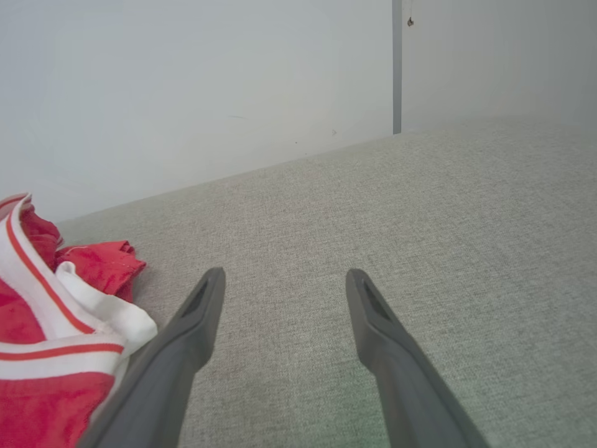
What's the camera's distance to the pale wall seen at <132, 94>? 17.0 inches
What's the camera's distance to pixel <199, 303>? 3.5 inches
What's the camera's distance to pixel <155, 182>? 20.2 inches
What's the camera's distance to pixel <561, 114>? 24.8 inches
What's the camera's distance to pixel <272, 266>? 7.7 inches
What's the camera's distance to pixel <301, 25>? 16.6 inches
